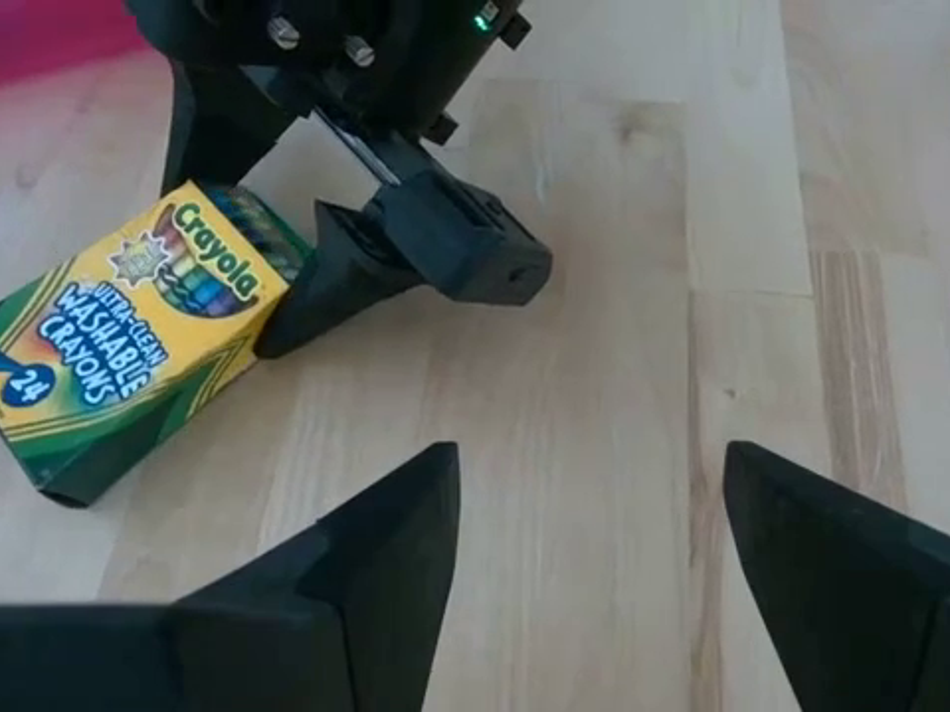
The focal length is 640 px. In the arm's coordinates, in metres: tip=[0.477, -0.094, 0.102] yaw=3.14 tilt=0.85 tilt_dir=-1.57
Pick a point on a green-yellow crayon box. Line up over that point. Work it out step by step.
Green-yellow crayon box: at (103, 353)
Spot straight below the gripper: (574, 580)
Offset right in the picture ~ -0.155 m
Offset up in the picture ~ 0.069 m
Picture right, in the arm's axes = (cos(yaw), sin(yaw)) = (cos(3.14), sin(3.14)) = (-1.000, 0.002)
Picture up, in the arm's axes = (-sin(yaw), cos(yaw)) = (-0.002, -1.000)
Move = offset right * picture right + offset up * picture up = -0.155 * (-1.000, 0.002) + 0.069 * (-0.002, -1.000) = (0.155, -0.069) m
Goal = tip + move = (0.477, -0.094) + (0.155, -0.069) = (0.632, -0.163) m
Distance to move = sqrt(0.155**2 + (-0.069)**2) = 0.170 m
Lined up before the move (within 0.02 m)? 0.170 >= 0.02, so no
